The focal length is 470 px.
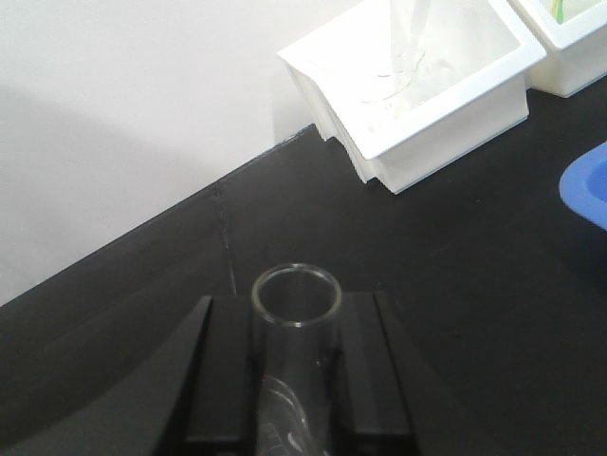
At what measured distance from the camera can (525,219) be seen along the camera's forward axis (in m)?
0.31

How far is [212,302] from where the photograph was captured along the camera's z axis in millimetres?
109

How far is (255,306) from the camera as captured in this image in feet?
0.32

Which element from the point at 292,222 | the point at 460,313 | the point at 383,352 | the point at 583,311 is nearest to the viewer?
the point at 383,352

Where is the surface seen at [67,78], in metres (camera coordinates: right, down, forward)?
(-0.267, -0.159, 0.552)

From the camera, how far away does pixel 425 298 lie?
0.983ft

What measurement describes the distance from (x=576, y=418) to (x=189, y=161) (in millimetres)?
515

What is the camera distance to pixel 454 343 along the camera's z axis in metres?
0.26

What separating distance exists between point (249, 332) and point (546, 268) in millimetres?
232

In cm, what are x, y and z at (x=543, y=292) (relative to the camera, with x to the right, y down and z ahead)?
(13.7, 4.3, 26.1)

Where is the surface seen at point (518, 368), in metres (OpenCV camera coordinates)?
(0.111, 0.076, 0.235)

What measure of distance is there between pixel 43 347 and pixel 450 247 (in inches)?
17.60

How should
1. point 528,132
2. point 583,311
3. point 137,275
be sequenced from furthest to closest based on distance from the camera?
point 137,275 > point 528,132 > point 583,311

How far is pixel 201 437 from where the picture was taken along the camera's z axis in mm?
73

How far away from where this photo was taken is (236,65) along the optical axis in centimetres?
58.2

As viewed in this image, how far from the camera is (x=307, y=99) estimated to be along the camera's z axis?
1.759 feet

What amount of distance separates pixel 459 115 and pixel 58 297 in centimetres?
53.4

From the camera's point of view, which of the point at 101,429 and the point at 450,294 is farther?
the point at 450,294

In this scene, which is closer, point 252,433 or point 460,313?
point 252,433

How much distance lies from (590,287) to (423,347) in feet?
0.30

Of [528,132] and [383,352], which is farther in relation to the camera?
[528,132]

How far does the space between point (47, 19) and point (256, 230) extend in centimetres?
33.5

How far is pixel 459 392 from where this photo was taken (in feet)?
0.79
